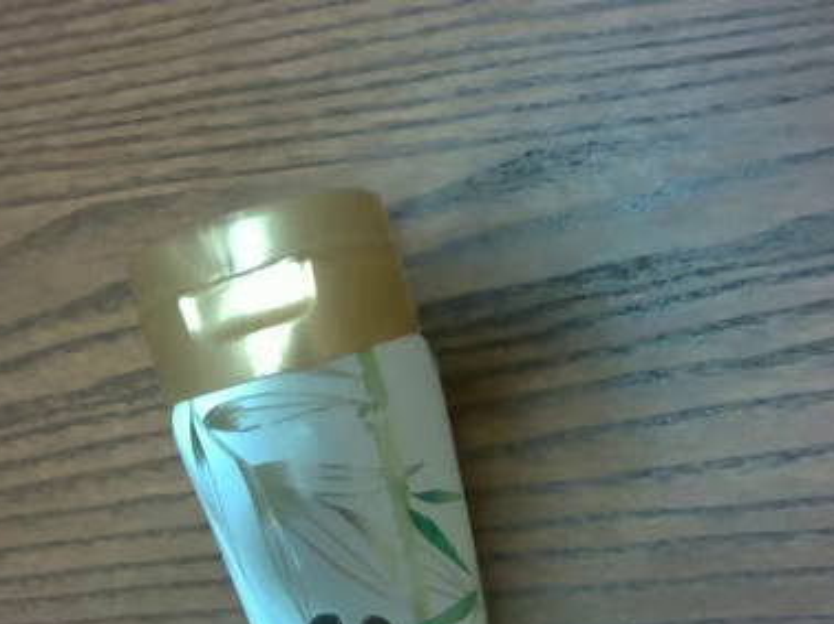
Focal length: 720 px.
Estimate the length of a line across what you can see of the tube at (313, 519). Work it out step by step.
Actual span ≈ 4.2 cm
Opposite edges: (220, 546), (457, 478)
Span in the image = √((457 - 220)² + (546 - 478)²) = 247 px
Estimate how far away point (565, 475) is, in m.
0.145
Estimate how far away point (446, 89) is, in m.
0.145
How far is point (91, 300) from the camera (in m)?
0.167
